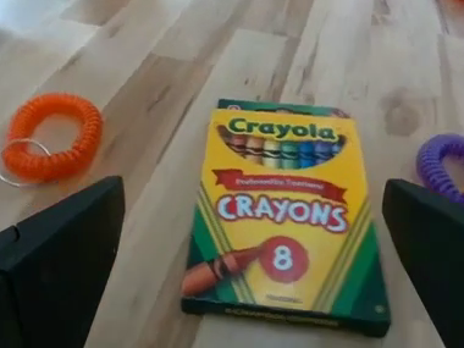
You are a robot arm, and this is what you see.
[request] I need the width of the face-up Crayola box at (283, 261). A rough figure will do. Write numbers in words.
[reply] Seven centimetres.
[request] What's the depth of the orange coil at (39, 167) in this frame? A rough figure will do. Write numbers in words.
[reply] Seventeen centimetres.
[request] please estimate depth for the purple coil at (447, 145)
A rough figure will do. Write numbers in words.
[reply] Nineteen centimetres.
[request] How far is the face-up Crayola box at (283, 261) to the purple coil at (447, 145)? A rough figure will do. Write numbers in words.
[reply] Eleven centimetres.
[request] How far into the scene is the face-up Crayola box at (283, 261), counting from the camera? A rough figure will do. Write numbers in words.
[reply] Fourteen centimetres.
